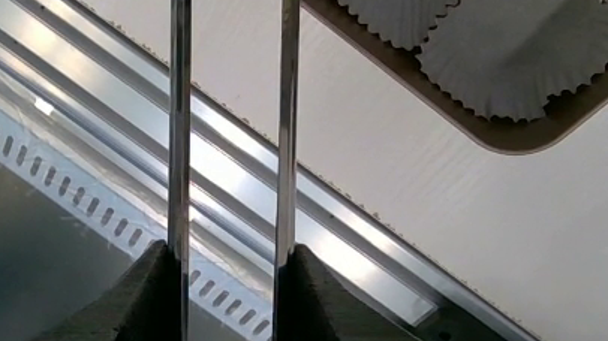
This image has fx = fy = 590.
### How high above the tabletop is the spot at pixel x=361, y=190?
~0.0 inches.

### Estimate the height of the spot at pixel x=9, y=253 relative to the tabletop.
~0.0 inches.

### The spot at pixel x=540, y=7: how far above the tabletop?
~1.0 inches.

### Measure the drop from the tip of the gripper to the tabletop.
~6.0 inches.

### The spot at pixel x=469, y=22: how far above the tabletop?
~1.1 inches.

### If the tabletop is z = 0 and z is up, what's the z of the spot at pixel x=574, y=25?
~1.1 inches.

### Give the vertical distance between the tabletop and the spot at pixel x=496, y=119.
~1.3 inches.

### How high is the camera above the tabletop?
~10.4 inches.

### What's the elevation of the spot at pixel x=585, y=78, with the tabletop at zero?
~1.3 inches.

